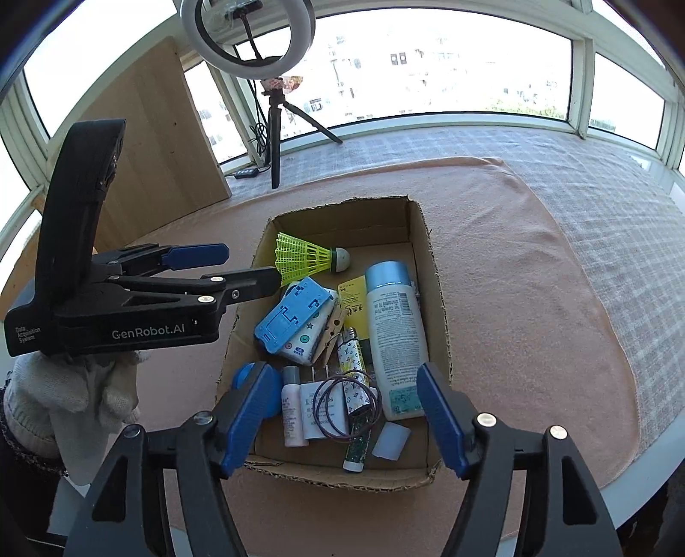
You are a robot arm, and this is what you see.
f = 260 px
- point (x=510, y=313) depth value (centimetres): 23.0
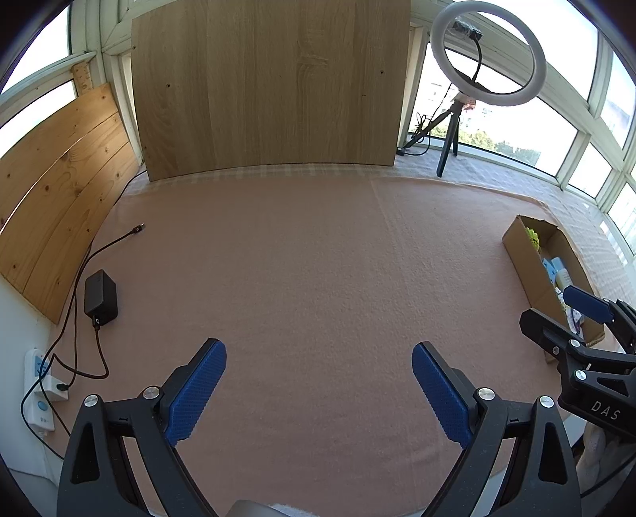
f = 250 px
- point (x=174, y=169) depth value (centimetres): 43.1
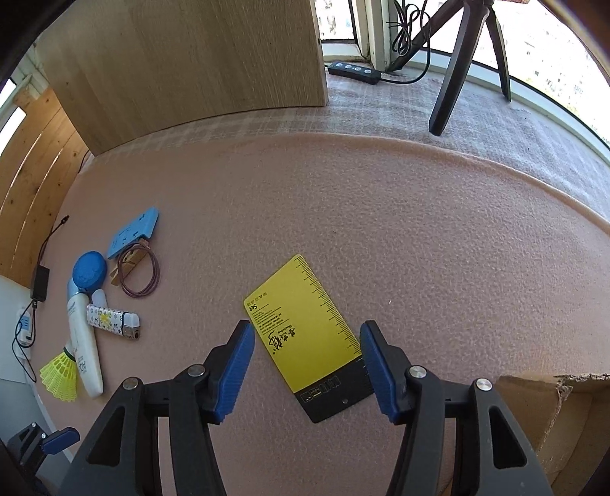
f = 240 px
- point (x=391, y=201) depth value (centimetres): 15.4
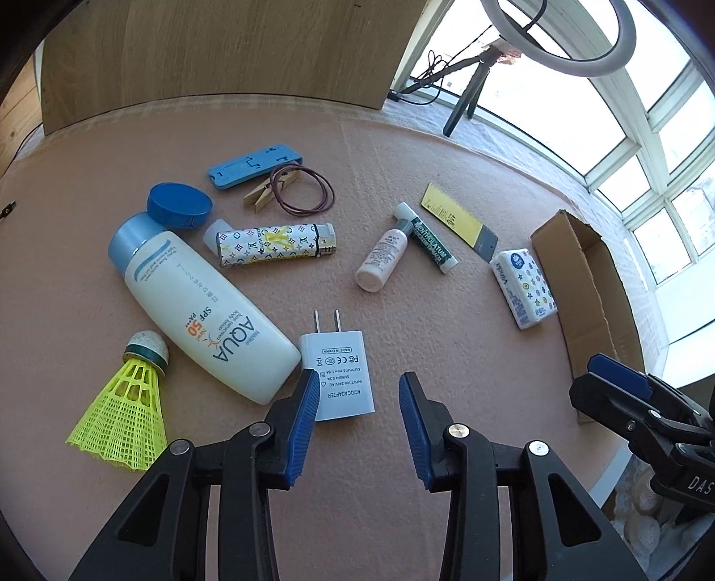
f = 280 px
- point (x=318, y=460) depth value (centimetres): 13.8
